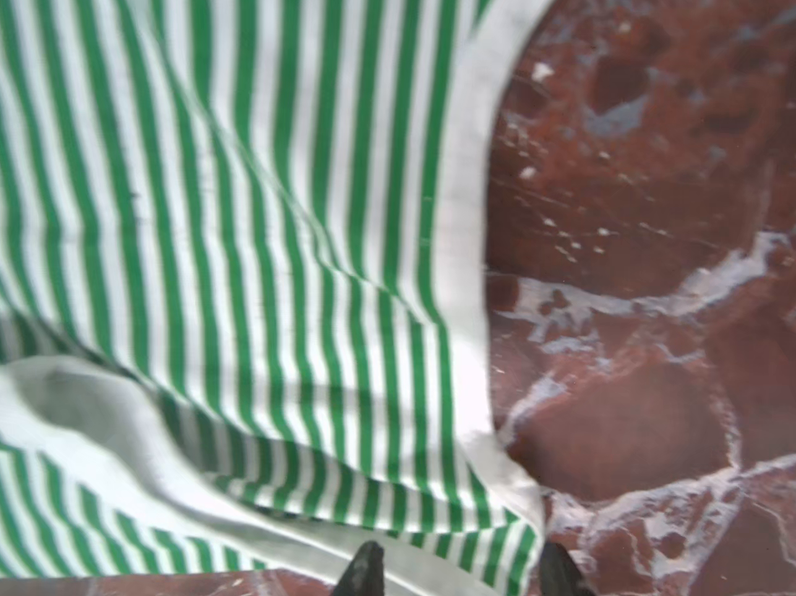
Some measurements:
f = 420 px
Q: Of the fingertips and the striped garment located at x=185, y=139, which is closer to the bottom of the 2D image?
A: the fingertips
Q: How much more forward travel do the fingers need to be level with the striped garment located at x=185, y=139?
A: 6.3 cm
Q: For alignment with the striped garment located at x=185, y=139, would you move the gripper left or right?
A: left
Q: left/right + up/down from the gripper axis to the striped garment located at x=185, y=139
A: left: 7.3 cm and up: 7.8 cm
